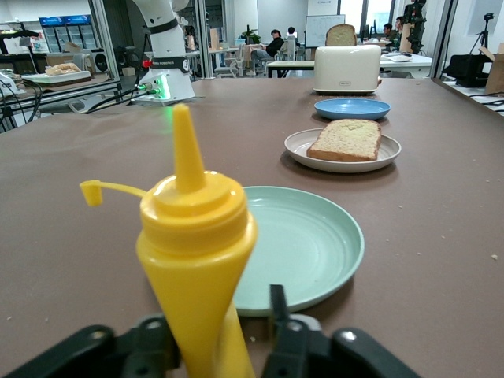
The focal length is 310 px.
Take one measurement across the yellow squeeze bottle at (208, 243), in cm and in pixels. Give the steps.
Physical size ≈ 4.1 cm
Edge pixels: (149, 279), (253, 218)
Size in the image = √((253 - 149)² + (279 - 218)²) = 121 px
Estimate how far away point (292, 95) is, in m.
1.131
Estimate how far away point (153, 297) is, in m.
0.262
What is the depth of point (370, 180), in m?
0.459
